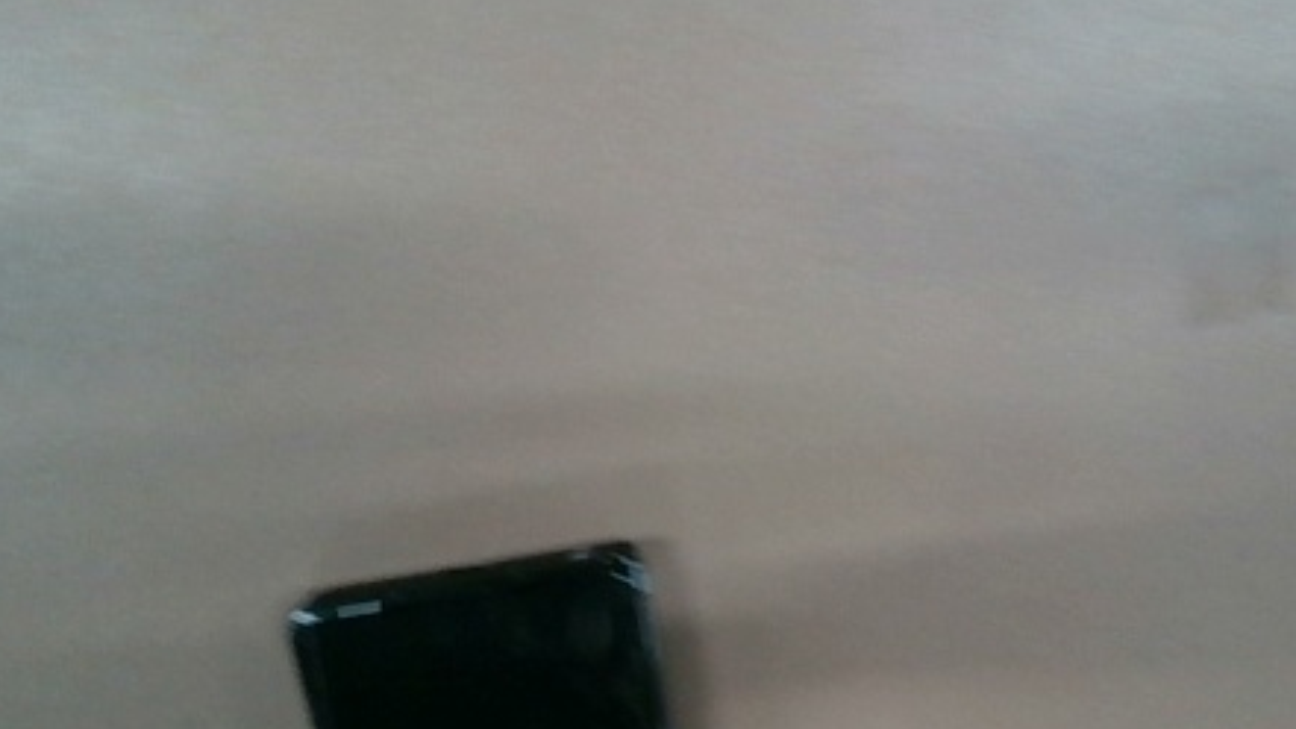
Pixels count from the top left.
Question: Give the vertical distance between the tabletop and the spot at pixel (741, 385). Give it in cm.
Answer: 0.0 centimeters

